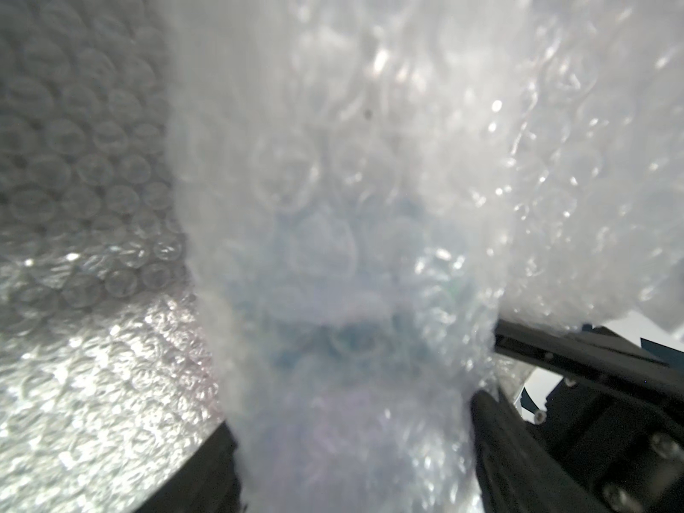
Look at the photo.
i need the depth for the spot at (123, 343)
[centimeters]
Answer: about 11.4 centimeters
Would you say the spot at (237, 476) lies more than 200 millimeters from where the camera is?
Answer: no
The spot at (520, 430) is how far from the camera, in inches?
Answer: about 2.8 inches
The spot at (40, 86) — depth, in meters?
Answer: about 0.084 meters
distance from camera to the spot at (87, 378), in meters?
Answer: about 0.110 meters
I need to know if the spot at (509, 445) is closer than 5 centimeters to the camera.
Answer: no
